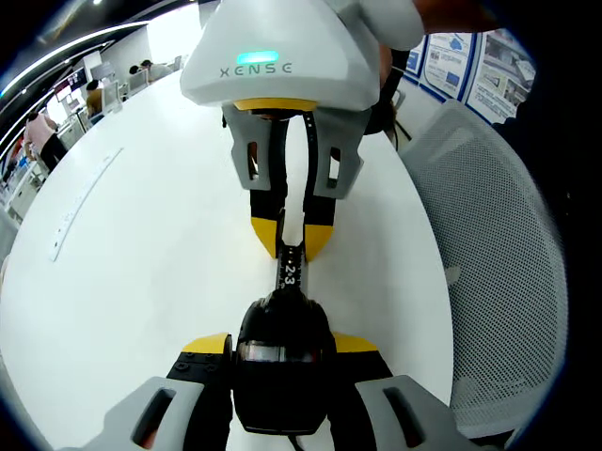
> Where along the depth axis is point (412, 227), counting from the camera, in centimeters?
Approximately 21 centimeters
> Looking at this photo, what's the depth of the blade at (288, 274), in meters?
Approximately 0.16 meters
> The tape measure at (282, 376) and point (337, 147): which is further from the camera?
Point (337, 147)
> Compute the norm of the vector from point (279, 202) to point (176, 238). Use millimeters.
Approximately 128 millimeters
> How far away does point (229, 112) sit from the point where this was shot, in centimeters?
Approximately 10 centimeters
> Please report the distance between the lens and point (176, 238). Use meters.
Approximately 0.19 meters
